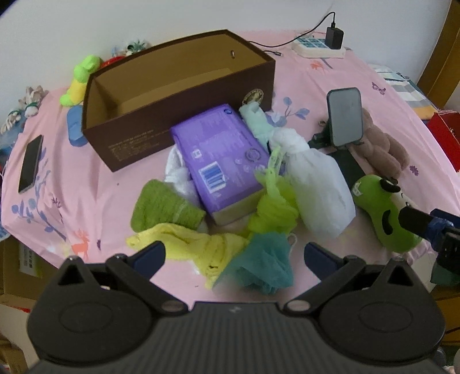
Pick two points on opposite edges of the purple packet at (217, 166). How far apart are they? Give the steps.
True size ≈ 9.7 cm
Edges: (192, 178), (262, 145)
Size in pixels = √((262 − 192)² + (178 − 145)²) = 77 px
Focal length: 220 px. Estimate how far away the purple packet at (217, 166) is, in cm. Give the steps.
Depth = focal length × true size ÷ size in pixels = 220 × 9.7 ÷ 77 = 27.7 cm
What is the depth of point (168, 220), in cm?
20.9
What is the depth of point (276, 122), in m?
0.38
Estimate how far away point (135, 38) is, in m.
0.50
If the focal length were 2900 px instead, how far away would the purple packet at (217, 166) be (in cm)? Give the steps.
Depth = focal length × true size ÷ size in pixels = 2900 × 9.7 ÷ 77 = 365.3 cm
